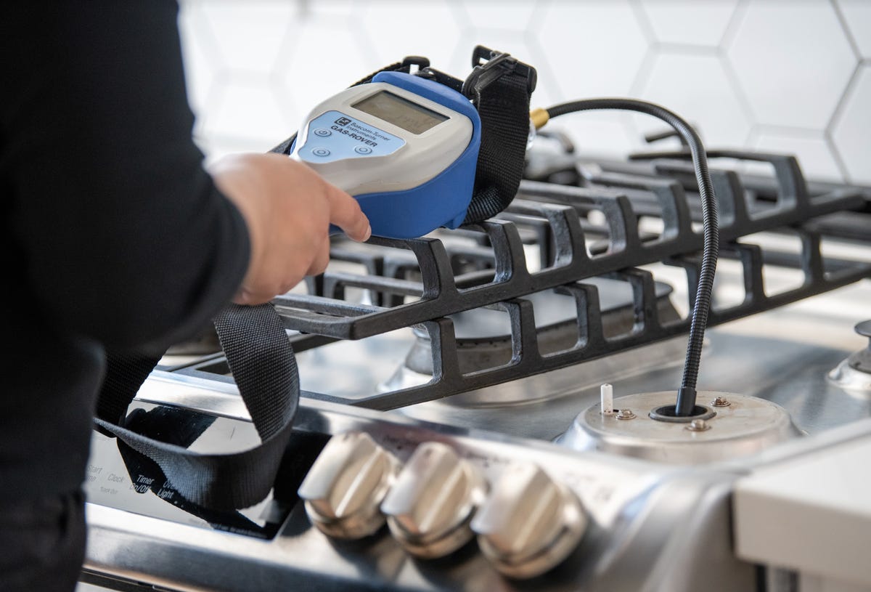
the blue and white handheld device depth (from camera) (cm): 104.3
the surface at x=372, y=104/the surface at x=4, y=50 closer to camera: surface at x=4, y=50
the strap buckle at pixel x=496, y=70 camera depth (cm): 112.6
